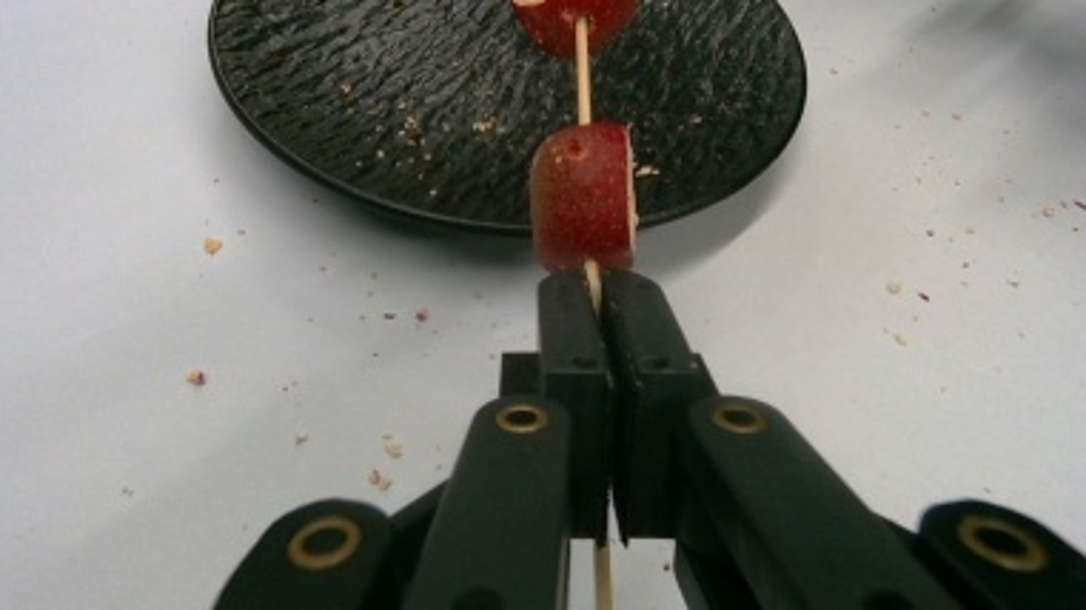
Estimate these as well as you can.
Straight-line distance, the red apple chunk seen at <582, 192> to the rough black round plate seen at <389, 81>: 138 millimetres.
